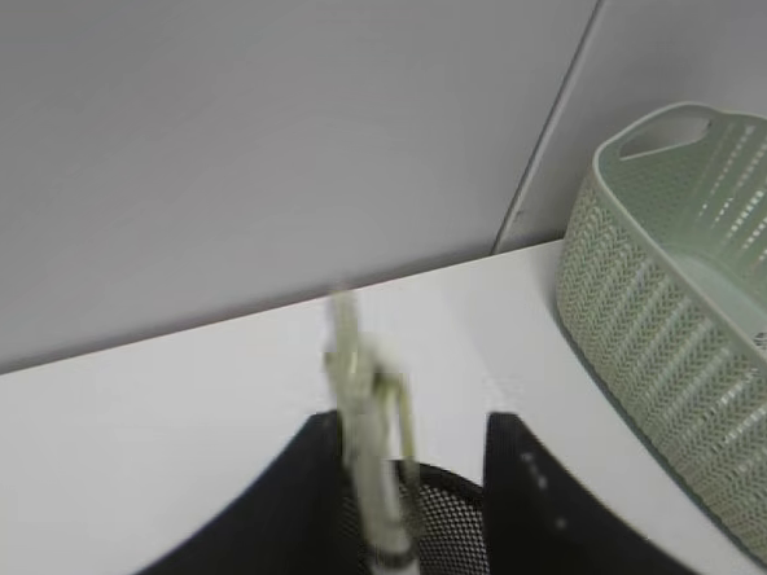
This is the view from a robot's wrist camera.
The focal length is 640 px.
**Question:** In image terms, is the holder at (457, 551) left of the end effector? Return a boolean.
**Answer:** False

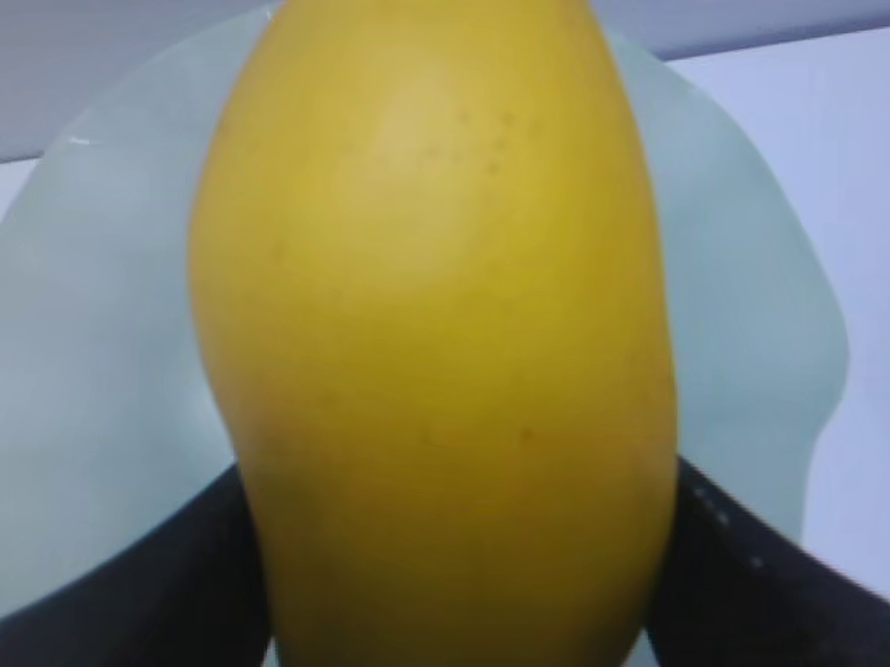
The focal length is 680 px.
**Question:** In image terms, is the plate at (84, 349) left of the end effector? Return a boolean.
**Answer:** True

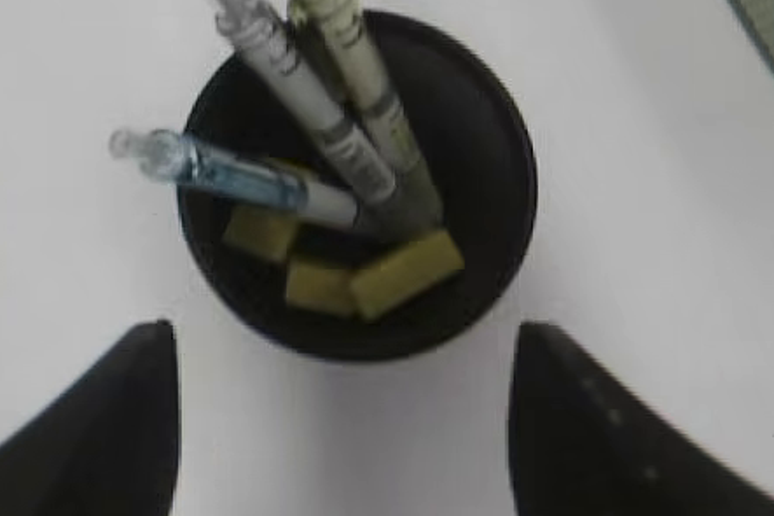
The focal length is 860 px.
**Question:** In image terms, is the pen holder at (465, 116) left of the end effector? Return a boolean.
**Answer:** False

